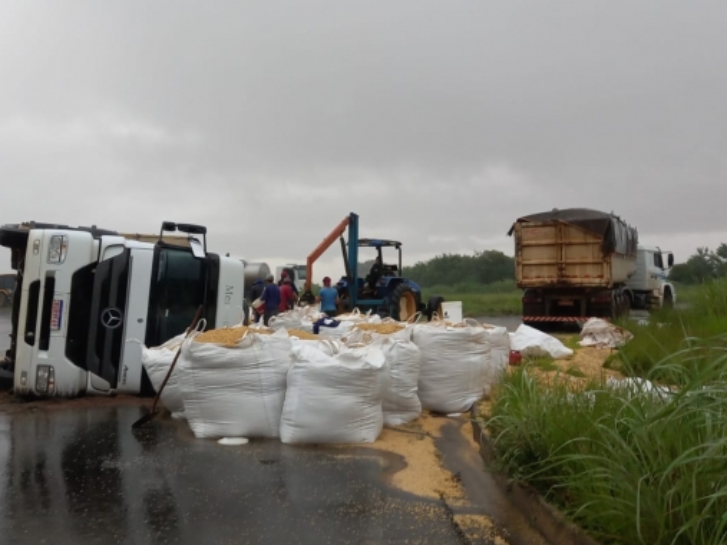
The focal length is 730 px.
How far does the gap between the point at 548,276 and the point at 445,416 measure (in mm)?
11764

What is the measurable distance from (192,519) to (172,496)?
0.48m

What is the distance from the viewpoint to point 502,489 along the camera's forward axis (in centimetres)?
487

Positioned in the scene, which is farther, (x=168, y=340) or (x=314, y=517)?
(x=168, y=340)

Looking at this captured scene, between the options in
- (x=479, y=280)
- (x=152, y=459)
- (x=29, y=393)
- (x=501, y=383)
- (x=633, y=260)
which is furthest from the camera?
(x=479, y=280)

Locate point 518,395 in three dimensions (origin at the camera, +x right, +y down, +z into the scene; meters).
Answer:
(1.12, 0.89, 5.37)

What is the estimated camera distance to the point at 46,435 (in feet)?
20.9

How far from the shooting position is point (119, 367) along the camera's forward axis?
26.4ft

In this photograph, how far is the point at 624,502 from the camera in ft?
10.9

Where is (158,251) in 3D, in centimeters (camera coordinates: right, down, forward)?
(-236, -24, 828)

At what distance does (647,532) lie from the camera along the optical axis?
10.5 feet

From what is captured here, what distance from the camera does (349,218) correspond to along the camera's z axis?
1780cm

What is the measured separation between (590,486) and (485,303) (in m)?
30.9

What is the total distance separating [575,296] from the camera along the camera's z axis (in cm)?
1832

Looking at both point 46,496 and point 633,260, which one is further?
point 633,260

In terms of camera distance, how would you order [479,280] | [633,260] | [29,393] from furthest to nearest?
[479,280], [633,260], [29,393]

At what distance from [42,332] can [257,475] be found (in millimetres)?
3813

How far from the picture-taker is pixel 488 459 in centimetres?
546

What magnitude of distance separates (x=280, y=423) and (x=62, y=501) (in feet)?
6.76

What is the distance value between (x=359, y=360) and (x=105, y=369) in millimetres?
3410

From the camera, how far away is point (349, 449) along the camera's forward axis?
19.3ft

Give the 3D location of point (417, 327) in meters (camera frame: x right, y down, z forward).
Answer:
(0.56, 0.57, 7.58)

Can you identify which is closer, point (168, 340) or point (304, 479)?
point (304, 479)
